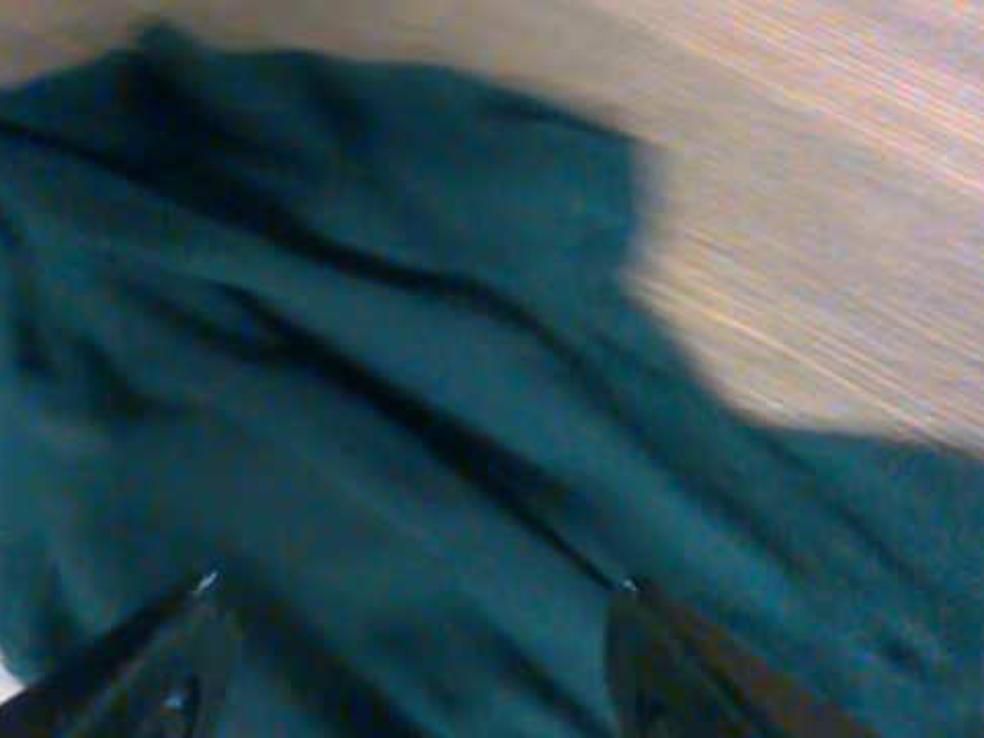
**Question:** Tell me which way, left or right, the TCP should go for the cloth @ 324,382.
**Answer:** Left.

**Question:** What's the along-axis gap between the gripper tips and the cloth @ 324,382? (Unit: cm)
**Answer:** 11.4 cm.

